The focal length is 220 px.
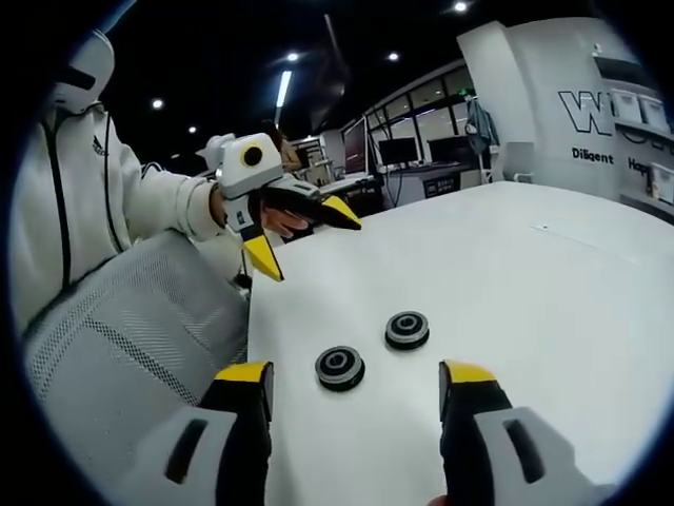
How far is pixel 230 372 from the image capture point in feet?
0.285

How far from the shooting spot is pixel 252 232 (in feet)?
0.794

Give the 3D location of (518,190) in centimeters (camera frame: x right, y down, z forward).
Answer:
(68.2, -27.3, 65.9)

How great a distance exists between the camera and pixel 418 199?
210.0cm

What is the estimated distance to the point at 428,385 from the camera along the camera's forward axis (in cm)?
15.4

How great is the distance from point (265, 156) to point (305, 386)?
246mm

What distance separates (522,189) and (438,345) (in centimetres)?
86.5

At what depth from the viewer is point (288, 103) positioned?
11.456 feet

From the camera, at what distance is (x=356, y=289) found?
12.89 inches

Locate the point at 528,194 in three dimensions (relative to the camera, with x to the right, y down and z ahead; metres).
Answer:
(0.658, -0.234, 0.585)

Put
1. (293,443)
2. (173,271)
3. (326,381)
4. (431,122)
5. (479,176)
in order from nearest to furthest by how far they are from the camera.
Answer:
(293,443) < (326,381) < (173,271) < (479,176) < (431,122)

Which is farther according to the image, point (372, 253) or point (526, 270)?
point (372, 253)

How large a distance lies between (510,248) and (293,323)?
0.370m

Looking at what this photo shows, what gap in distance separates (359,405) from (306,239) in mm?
527

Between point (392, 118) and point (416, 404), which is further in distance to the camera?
point (392, 118)

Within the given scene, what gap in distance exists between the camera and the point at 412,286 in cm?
29.7

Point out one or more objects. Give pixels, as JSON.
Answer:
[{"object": "white headset", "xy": [82, 66]}, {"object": "white jacket", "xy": [95, 211]}, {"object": "dark cord", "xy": [57, 191]}]

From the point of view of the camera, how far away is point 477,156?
6.577 ft
